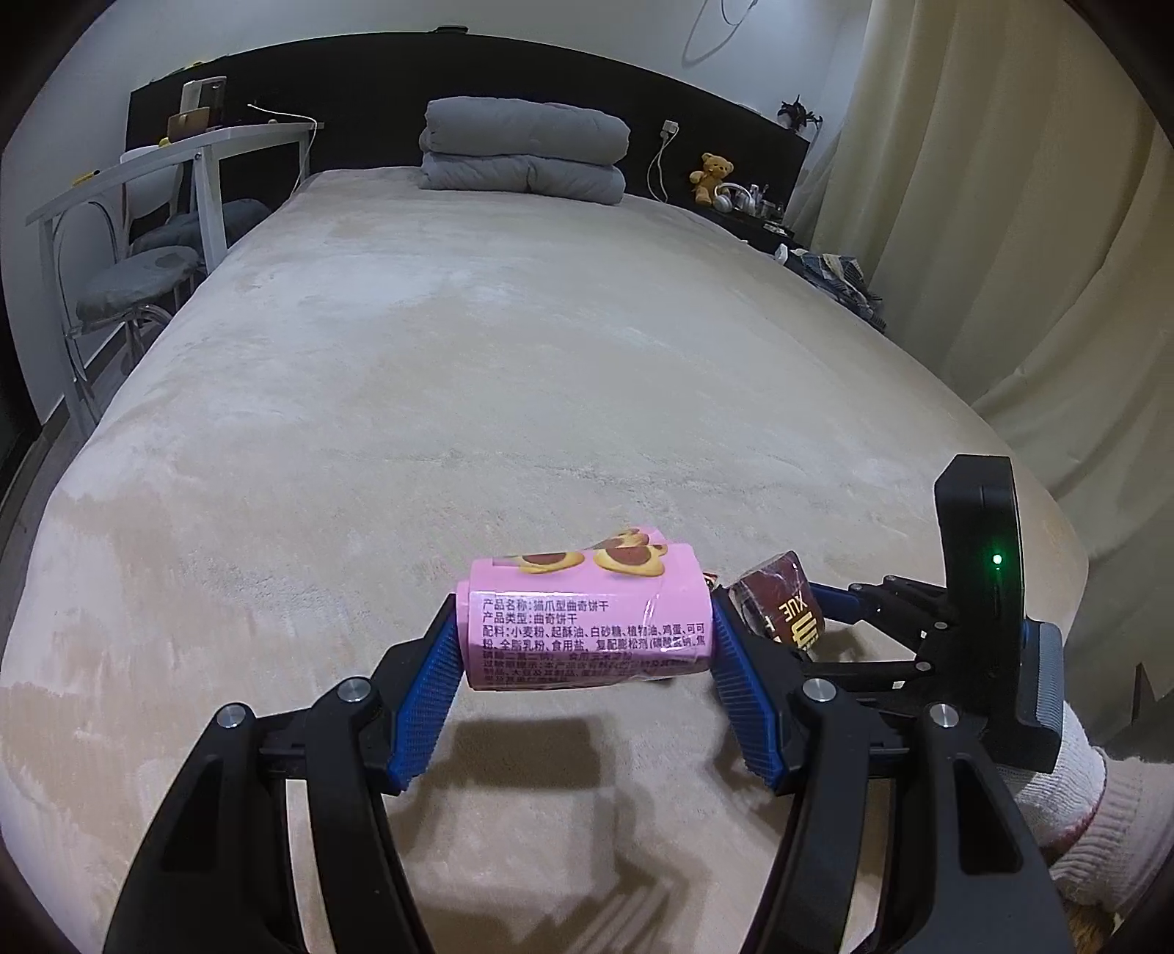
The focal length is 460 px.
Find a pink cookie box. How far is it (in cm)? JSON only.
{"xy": [582, 624], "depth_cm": 9.9}
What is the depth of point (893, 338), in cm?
133.0
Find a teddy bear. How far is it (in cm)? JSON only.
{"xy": [712, 177], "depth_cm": 158.6}
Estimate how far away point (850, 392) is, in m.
0.537
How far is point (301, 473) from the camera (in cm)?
22.8
